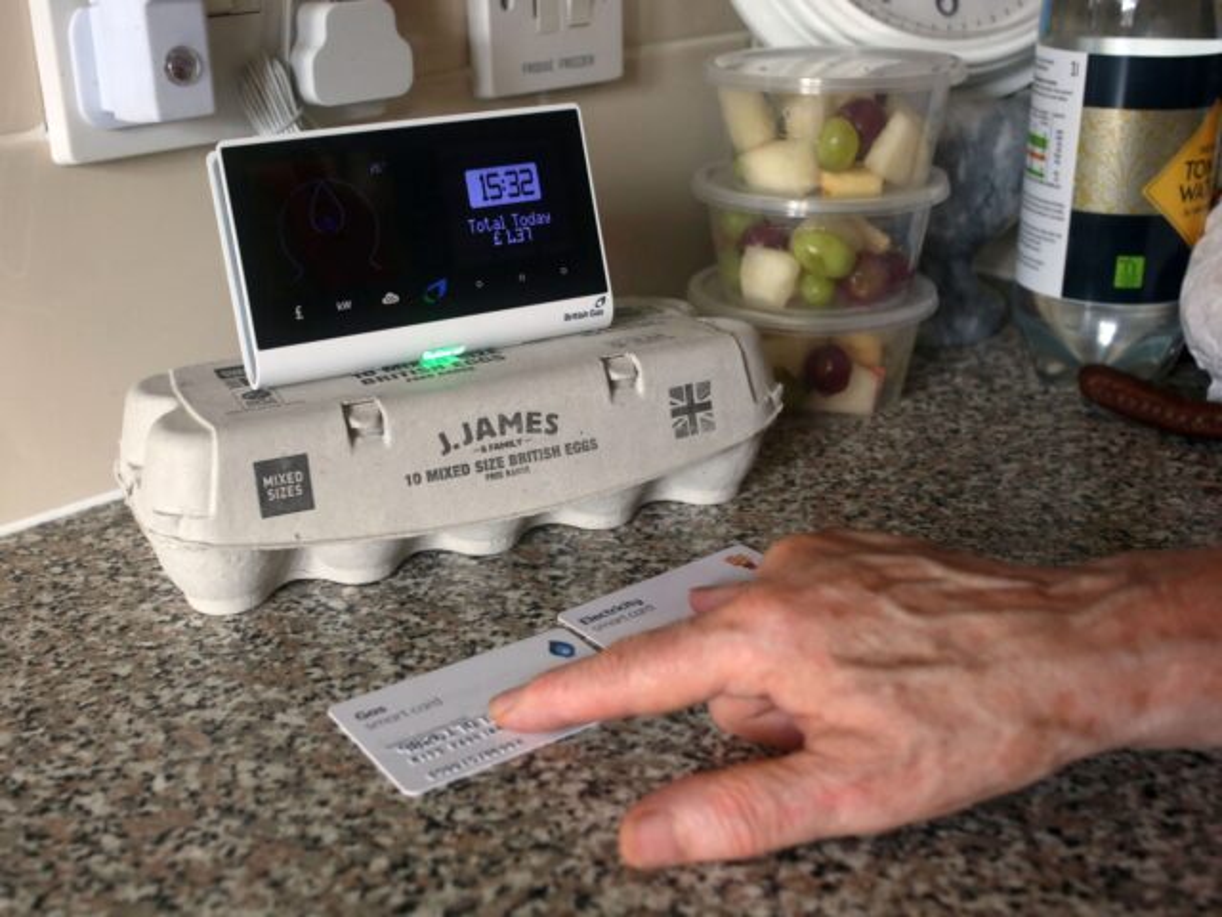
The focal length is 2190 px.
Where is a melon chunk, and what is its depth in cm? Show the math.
Location: (781, 167)
Endpoints: (739, 165), (818, 169)
Size in pixels = √((818 − 739)² + (169 − 165)²) = 79 px
Physical size ≈ 3.6 cm
Depth = focal length × physical size / size in pixels = 2190 × 3.6 / 79 = 99.8 cm
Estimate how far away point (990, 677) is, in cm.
74.2
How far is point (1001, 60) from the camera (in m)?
1.104
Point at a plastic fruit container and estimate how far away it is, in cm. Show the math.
Location: (833, 117)
Endpoints: (724, 119), (944, 115)
Size in pixels = √((944 − 724)² + (119 − 115)²) = 220 px
Physical size ≈ 9.9 cm
Depth = focal length × physical size / size in pixels = 2190 × 9.9 / 220 = 98.5 cm
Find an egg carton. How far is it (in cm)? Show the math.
Location: (438, 449)
Endpoints: (128, 501), (776, 392)
Size in pixels = √((776 − 128)² + (501 − 392)²) = 657 px
Physical size ≈ 25.7 cm
Depth = focal length × physical size / size in pixels = 2190 × 25.7 / 657 = 85.7 cm
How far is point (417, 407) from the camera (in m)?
0.847
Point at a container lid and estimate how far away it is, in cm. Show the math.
Location: (816, 205)
Endpoints: (692, 191), (949, 195)
Size in pixels = √((949 − 692)² + (195 − 191)²) = 257 px
Physical size ≈ 11.8 cm
Depth = focal length × physical size / size in pixels = 2190 × 11.8 / 257 = 100.6 cm
